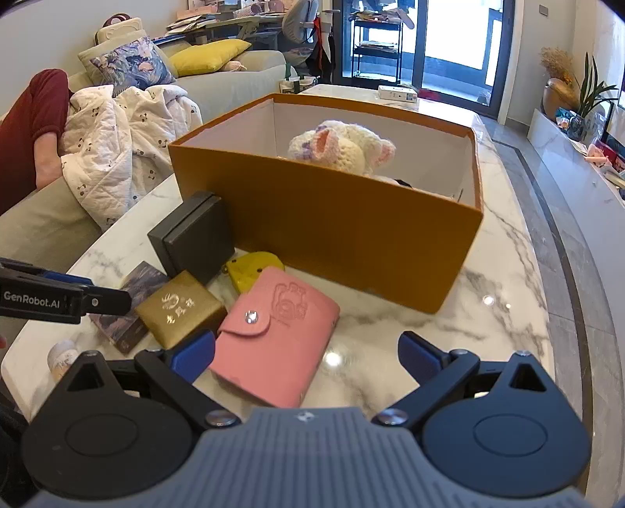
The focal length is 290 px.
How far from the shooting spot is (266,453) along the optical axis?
45 millimetres

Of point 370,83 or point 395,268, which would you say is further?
point 370,83

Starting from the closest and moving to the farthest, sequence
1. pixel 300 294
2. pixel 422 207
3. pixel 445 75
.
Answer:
pixel 422 207, pixel 300 294, pixel 445 75

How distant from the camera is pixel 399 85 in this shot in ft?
7.37

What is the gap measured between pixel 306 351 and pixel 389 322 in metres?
0.08

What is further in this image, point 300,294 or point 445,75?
point 445,75

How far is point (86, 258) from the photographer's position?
314 millimetres

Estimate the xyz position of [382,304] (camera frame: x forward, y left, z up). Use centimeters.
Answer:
(26.2, -6.9, -3.7)

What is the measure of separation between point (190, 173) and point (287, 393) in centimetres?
22.0

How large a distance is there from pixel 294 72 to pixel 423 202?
5.544 feet

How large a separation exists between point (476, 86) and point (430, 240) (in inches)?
119.23

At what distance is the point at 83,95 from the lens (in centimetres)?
61.9

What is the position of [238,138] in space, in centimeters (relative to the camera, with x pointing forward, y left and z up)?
(35.8, 9.2, 16.7)

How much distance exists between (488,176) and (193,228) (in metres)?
0.49

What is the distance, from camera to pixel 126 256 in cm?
31.3

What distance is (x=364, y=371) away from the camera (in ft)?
0.71

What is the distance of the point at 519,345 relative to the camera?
220mm

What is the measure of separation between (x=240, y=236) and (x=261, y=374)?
0.15m

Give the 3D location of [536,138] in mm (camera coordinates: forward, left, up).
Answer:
(1634, -1825, 997)

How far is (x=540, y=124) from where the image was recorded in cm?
154.7

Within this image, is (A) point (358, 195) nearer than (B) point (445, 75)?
Yes

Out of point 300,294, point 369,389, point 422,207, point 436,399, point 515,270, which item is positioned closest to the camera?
point 436,399

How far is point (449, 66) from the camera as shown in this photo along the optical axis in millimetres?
2098
